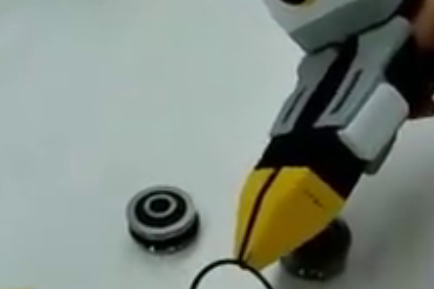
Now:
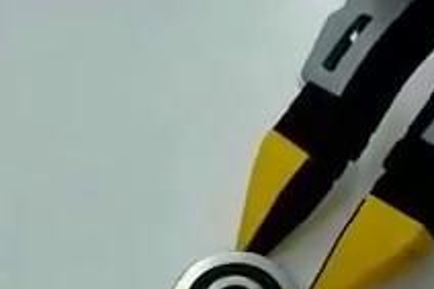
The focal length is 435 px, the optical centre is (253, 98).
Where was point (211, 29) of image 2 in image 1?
[189, 82]
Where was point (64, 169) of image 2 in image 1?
[85, 153]
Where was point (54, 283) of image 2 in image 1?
[70, 205]
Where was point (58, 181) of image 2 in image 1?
[80, 158]
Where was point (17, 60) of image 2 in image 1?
[59, 93]
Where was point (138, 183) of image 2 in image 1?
[127, 161]
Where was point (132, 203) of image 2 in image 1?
[121, 171]
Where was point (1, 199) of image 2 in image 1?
[44, 166]
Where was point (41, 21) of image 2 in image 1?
[77, 70]
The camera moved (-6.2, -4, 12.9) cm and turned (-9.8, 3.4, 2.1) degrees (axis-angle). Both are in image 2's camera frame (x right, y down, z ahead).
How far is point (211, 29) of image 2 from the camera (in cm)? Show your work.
In image 1: (189, 82)
Lens distortion: small
Corrected for the turn = (189, 82) rotated by (9.8, -3.4, -2.1) degrees = (159, 9)
Parallax in x = 159 - 211 = -52 px
Pixels from centre = 159 - 253 = -94 px
Depth = (focal length * move right - pixels from centre * move ahead) / parallax = (435 * (-6.2) - (-94) * 12.9) / (-52) = (-2697 - (-1212.6)) / (-52) = -1484.4 / (-52) = 28.5 cm
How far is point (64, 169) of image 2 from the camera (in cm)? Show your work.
In image 1: (85, 153)
Lens distortion: too large to triangulate
Depth by eye ~ 18.7 cm
